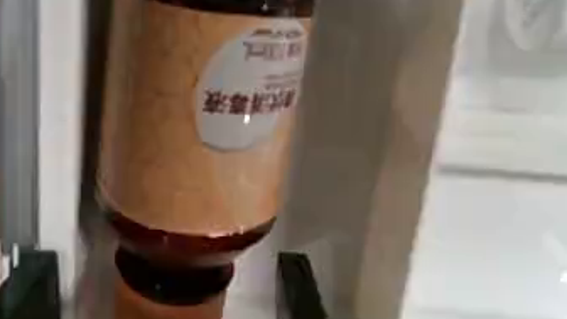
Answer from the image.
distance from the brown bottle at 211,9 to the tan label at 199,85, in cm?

Around 1.5 cm.

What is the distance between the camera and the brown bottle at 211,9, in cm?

It's about 12.5 cm away.

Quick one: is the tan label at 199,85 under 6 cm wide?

yes

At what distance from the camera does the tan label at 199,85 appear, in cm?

About 12.9 cm from the camera.

